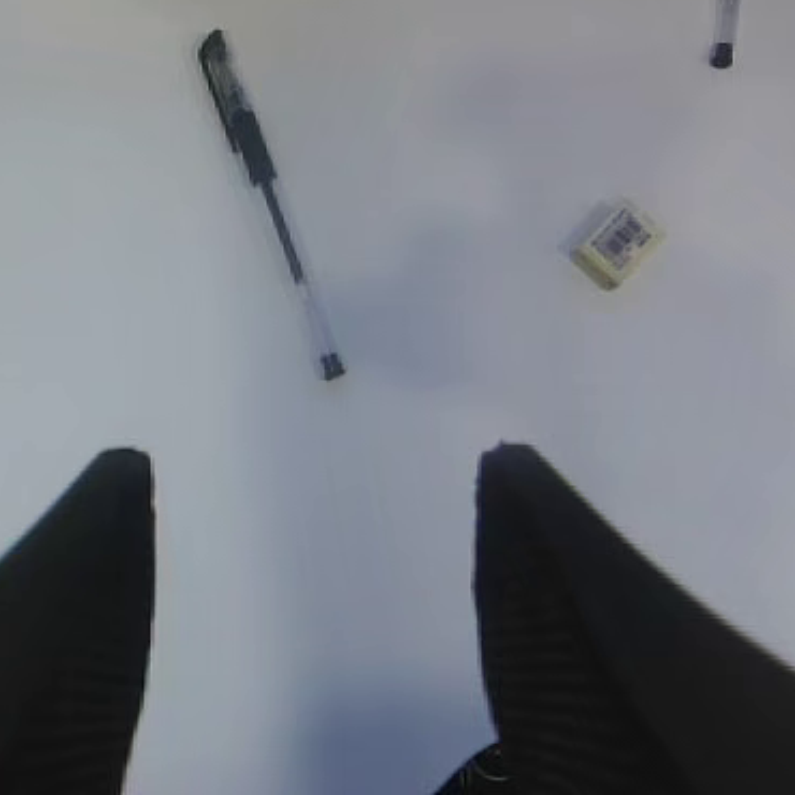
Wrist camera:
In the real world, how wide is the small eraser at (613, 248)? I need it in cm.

2.2 centimeters

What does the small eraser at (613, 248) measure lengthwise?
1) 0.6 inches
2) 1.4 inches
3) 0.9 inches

2

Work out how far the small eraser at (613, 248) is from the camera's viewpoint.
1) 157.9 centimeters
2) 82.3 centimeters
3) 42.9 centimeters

3

